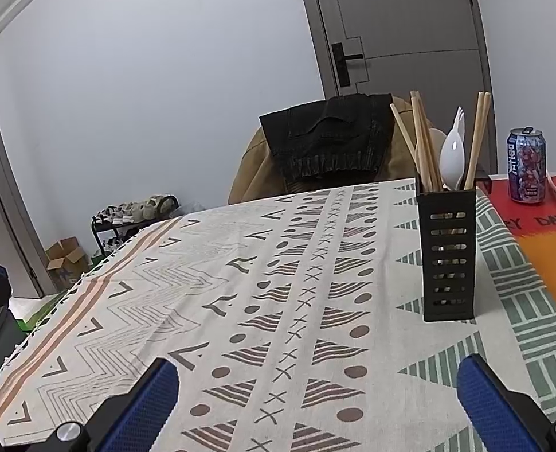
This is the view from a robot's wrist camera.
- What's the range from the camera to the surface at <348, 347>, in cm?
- I'd say 28.9 cm.
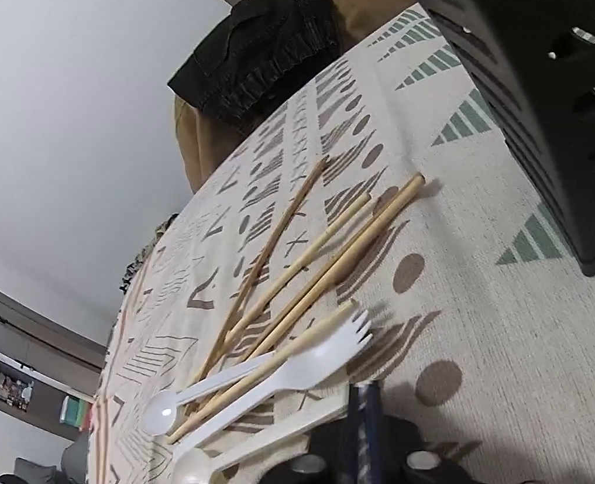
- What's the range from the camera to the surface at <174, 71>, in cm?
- I'd say 148.6 cm.
